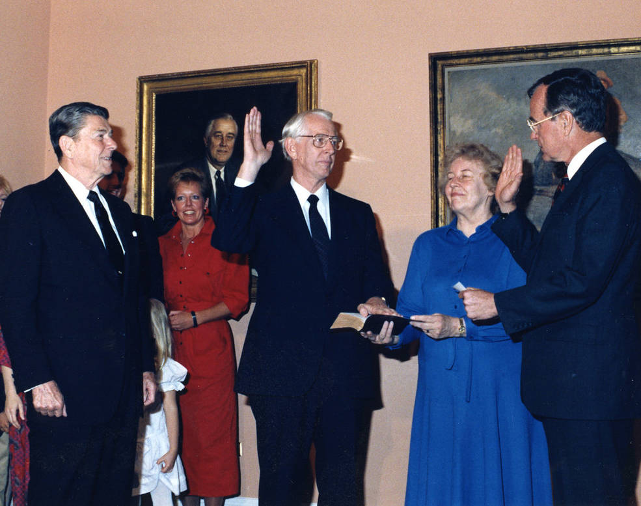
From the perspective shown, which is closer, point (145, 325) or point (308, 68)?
point (145, 325)

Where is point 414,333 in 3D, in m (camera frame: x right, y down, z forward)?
(0.43, 0.36, 3.03)

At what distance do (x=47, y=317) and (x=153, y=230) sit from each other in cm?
157

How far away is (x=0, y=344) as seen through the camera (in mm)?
2992

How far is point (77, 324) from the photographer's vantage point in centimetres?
246

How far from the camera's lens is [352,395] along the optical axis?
111 inches

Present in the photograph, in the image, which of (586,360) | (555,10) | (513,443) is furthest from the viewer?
(555,10)

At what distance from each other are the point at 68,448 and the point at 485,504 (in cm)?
159

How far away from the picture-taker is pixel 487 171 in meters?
3.03

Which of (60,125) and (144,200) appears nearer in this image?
(60,125)

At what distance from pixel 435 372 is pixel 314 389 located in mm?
512

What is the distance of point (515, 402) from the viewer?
266 centimetres

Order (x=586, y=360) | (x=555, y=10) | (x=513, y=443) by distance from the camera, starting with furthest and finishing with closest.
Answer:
(x=555, y=10) > (x=513, y=443) > (x=586, y=360)

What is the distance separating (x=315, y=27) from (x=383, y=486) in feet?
9.03

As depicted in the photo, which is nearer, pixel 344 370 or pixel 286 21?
pixel 344 370

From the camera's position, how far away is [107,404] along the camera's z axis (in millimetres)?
2475

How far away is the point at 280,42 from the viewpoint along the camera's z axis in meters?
4.14

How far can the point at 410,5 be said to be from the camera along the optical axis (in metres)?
3.95

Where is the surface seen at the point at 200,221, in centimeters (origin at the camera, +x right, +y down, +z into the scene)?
(-71, -18, 391)

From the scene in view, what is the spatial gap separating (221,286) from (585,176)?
2.17 metres

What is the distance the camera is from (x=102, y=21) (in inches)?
175

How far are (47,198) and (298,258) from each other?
1.04 meters

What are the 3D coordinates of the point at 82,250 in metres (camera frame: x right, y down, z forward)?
(-0.89, -0.01, 2.50)
